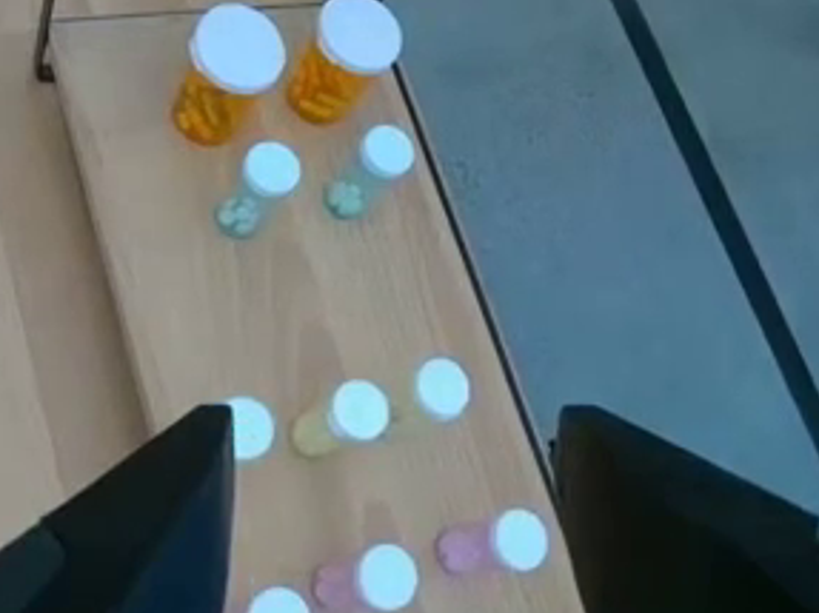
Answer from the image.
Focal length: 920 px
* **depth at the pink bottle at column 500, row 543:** 40.3cm
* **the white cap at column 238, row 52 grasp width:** 4.3cm
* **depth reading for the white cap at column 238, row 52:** 43.7cm
